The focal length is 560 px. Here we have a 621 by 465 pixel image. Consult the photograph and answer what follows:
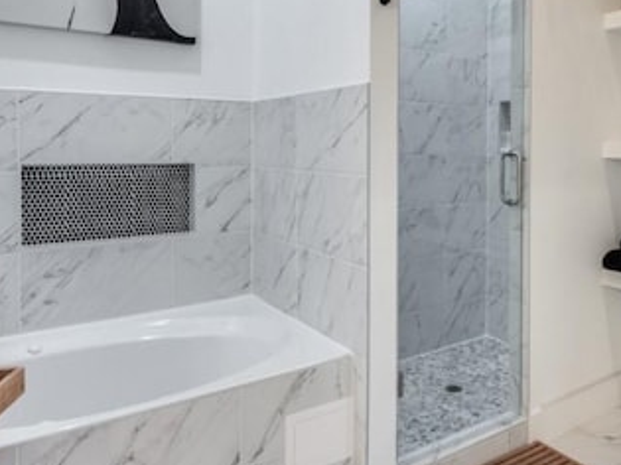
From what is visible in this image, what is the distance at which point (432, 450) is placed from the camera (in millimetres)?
2047

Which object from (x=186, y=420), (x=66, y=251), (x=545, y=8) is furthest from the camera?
(x=66, y=251)

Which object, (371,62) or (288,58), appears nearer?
(371,62)

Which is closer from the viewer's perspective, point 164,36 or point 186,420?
point 186,420

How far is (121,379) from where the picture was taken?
2.36 metres

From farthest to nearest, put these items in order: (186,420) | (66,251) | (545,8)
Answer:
(66,251), (545,8), (186,420)

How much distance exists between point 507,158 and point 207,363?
1.44 metres

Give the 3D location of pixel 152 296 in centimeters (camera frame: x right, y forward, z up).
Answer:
(-61, 251, -24)

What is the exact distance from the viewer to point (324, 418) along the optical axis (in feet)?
6.13

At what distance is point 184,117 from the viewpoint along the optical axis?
2.46 metres

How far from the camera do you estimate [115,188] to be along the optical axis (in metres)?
2.40

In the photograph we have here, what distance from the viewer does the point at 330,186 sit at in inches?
78.2

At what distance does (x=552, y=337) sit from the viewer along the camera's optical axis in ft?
7.26

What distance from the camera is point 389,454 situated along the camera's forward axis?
75.2 inches

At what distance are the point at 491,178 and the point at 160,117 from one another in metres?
1.38

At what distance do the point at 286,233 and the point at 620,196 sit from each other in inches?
58.5

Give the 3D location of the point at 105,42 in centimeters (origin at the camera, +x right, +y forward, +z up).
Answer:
(-77, 230, 75)

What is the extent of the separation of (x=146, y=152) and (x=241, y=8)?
75 cm

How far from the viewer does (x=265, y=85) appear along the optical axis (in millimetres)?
2454

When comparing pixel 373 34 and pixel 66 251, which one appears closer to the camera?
pixel 373 34

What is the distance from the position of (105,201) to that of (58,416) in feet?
2.53

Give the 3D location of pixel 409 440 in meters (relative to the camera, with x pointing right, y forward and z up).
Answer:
(0.37, 2.09, -0.74)

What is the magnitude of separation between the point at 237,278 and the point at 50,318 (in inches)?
27.5
